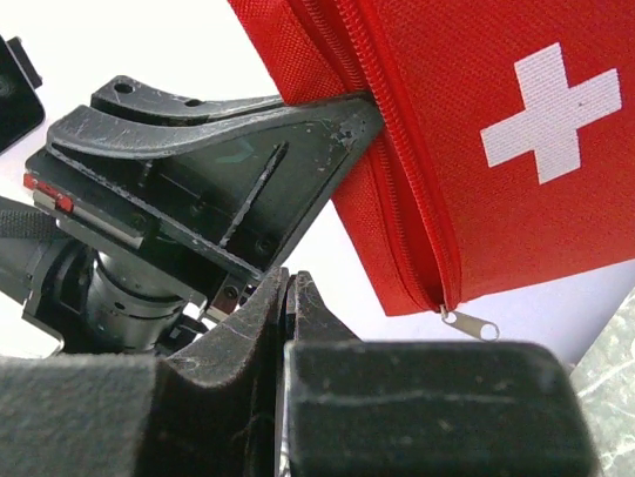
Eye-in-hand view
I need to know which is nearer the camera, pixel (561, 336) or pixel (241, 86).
pixel (241, 86)

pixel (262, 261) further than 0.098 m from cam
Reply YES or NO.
YES

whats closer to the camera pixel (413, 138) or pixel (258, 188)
pixel (413, 138)

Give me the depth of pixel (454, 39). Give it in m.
0.108 m

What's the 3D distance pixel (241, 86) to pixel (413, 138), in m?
0.427 m

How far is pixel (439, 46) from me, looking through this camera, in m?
0.109 m

